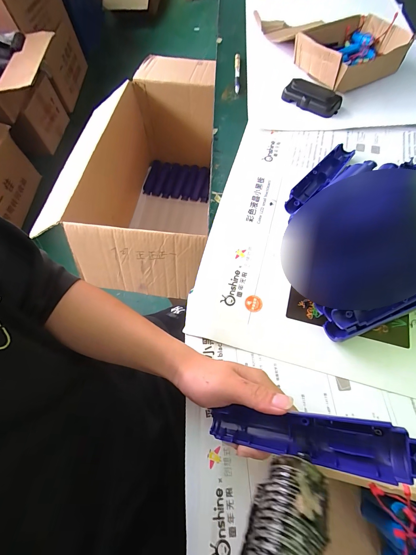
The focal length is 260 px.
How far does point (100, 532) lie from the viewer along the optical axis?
0.932 ft

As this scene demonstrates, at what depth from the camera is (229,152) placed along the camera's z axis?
46.6cm

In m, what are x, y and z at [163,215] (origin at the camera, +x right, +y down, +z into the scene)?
(-0.174, -0.243, 1.037)

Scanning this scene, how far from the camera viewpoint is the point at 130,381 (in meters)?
0.39

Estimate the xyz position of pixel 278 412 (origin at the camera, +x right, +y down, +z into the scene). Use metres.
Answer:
(0.056, 0.107, 0.209)

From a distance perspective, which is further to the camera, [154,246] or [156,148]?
[156,148]

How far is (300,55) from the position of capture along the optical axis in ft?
1.78

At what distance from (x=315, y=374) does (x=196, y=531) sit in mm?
195

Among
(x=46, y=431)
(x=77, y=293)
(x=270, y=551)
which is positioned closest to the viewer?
(x=270, y=551)

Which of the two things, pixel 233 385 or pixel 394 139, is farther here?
pixel 394 139

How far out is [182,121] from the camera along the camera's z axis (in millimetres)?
903

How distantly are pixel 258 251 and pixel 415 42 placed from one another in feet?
1.84

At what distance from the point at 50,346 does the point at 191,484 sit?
0.666 feet

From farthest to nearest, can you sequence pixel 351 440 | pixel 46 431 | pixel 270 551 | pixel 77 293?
pixel 77 293, pixel 46 431, pixel 351 440, pixel 270 551

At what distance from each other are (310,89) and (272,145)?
5.92 inches

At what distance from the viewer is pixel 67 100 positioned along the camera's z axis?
1.91 metres

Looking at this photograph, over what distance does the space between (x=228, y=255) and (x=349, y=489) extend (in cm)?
28.6

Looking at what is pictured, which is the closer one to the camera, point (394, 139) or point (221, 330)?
point (221, 330)

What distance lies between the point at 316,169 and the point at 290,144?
0.289 ft

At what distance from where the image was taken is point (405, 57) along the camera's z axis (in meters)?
0.52

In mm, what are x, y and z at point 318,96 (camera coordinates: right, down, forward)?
(207, -338, 491)

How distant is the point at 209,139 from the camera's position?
0.93m

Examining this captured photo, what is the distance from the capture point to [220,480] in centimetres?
26.6
